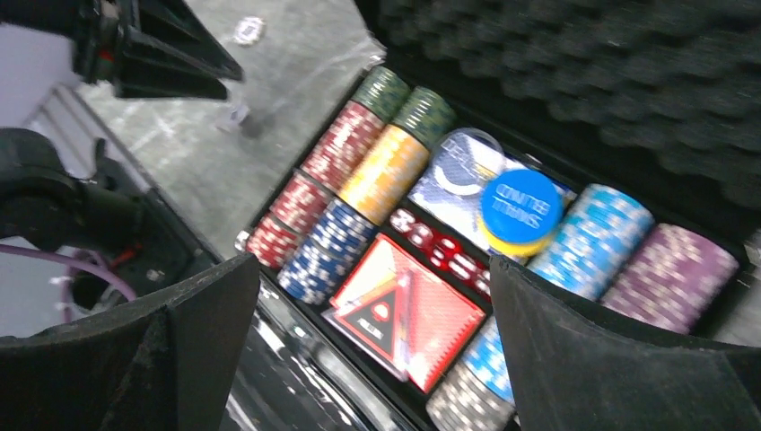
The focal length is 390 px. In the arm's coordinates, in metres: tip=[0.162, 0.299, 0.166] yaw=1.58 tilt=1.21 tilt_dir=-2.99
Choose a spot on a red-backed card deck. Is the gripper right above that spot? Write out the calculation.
Red-backed card deck: at (400, 312)
Going straight down, the gripper lands at: (448, 295)
Gap right in the image ≈ -0.031 m
Gap up in the image ≈ -0.011 m
Image right, in the arm's axes = (cos(yaw), sin(yaw)) = (cos(1.58), sin(1.58)) = (-0.009, 1.000)
Image up, in the arm's axes = (-sin(yaw), cos(yaw)) = (-1.000, -0.009)
Move = gap right × image right + gap up × image up = -0.031 × (-0.009, 1.000) + (-0.011) × (-1.000, -0.009) = (0.011, -0.031) m
Target = tip + move = (0.162, 0.299) + (0.011, -0.031) = (0.173, 0.268) m
Length of the move = √(0.011² + (-0.031)²) = 0.033 m
Lined up (within 0.02 m)? 0.033 ≥ 0.02, so no
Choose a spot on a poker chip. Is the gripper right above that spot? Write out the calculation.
Poker chip: at (680, 268)
Going straight down, the gripper lands at: (448, 295)
Gap right in the image ≈ 0.129 m
Gap up in the image ≈ 0.007 m
Image right, in the arm's axes = (cos(yaw), sin(yaw)) = (cos(1.58), sin(1.58)) = (-0.009, 1.000)
Image up, in the arm's axes = (-sin(yaw), cos(yaw)) = (-1.000, -0.009)
Move = gap right × image right + gap up × image up = 0.129 × (-0.009, 1.000) + 0.007 × (-1.000, -0.009) = (-0.008, 0.129) m
Target = tip + move = (0.162, 0.299) + (-0.008, 0.129) = (0.154, 0.428) m
Length of the move = √((-0.008)² + 0.129²) = 0.129 m
Lined up (within 0.02 m)? 0.129 ≥ 0.02, so no
